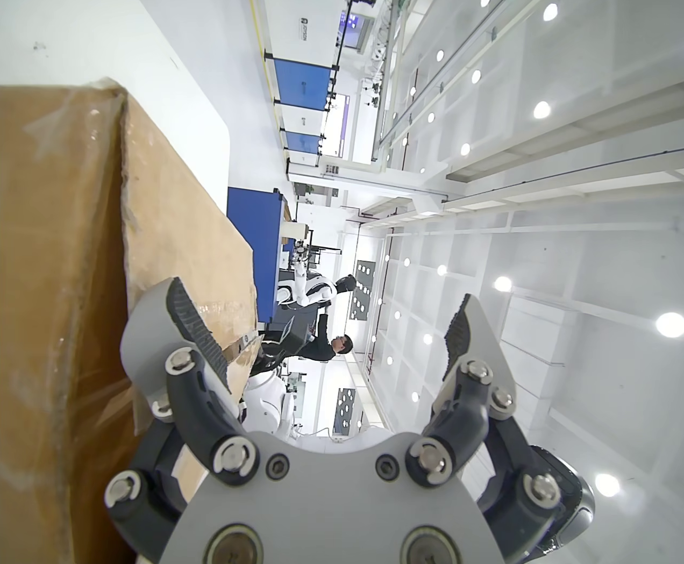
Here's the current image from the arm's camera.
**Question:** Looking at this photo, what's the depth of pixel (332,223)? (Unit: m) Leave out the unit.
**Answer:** 9.29

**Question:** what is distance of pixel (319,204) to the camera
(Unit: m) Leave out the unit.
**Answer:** 9.13

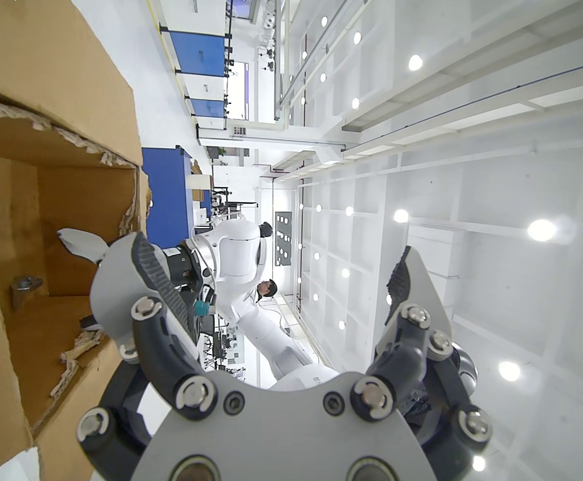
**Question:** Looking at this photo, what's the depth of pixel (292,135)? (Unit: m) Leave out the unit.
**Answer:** 7.40

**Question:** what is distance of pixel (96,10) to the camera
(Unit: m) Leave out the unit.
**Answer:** 1.58

